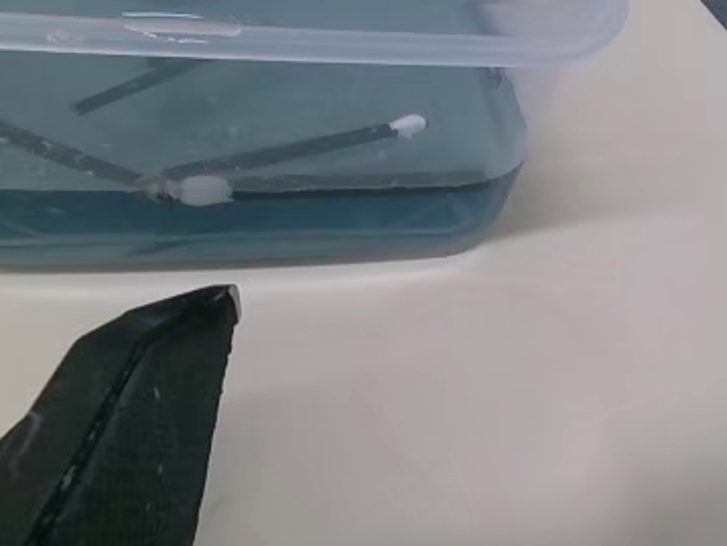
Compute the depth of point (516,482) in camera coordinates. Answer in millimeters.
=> 161 mm.
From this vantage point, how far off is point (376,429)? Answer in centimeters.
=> 17 cm.
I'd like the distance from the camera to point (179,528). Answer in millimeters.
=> 86 mm.
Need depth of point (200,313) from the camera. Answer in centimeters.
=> 9 cm.
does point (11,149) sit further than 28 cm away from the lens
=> No.
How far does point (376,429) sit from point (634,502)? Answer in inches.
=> 2 in.
